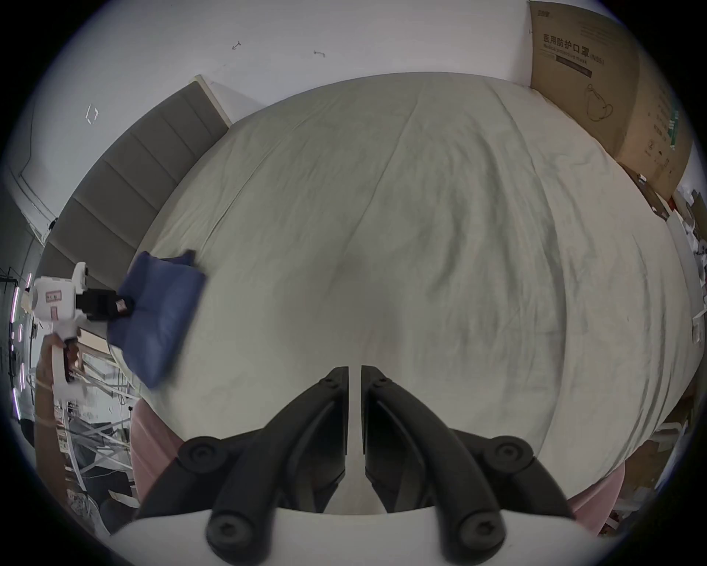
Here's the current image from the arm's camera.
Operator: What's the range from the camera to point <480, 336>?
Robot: 14.5 cm.
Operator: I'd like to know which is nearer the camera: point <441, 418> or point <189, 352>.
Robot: Point <441, 418>.
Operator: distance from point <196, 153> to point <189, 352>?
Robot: 92.6 cm.
